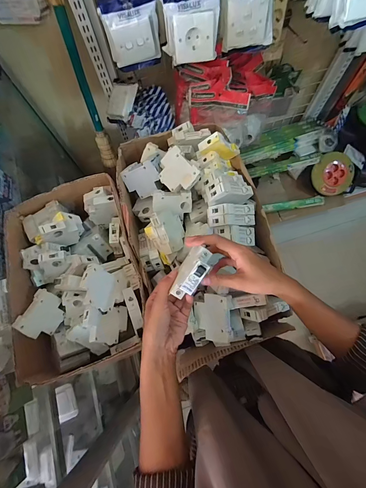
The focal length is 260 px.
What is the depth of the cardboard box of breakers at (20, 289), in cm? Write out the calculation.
Endpoints: (77, 179), (77, 373)
Actual size ≈ 36.5 cm
Size in the image = 373 - 179 = 194 px
Distance from the camera = focal length × actual size / size in the image = 260 × 36.5 / 194 = 48.9 cm
